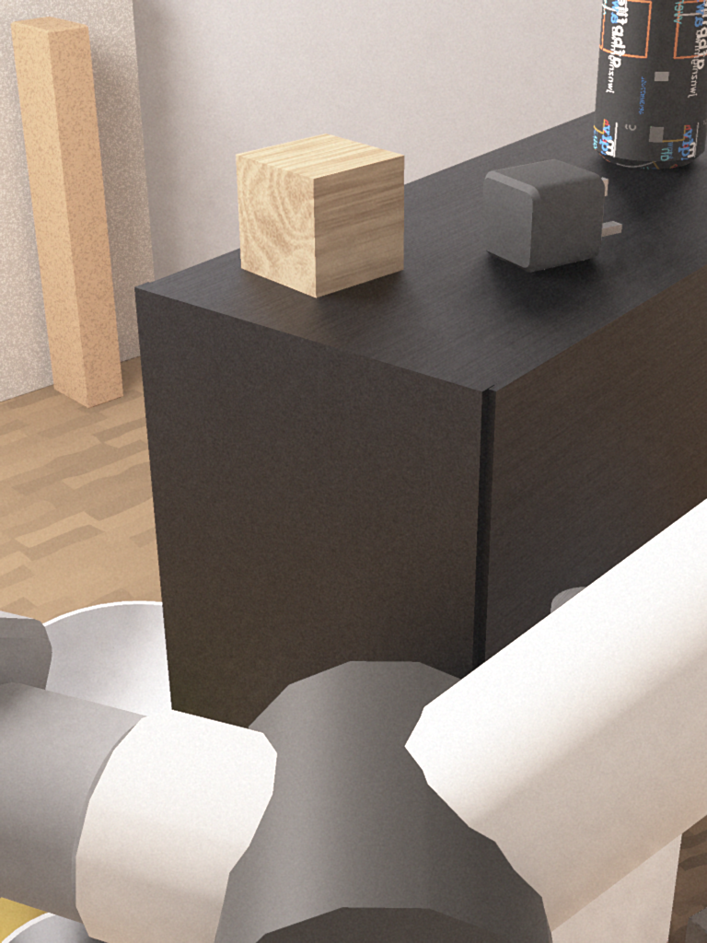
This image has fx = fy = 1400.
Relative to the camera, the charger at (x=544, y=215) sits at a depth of 630 mm.
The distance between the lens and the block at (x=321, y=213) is 605 mm.
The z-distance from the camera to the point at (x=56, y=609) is 2227 mm.
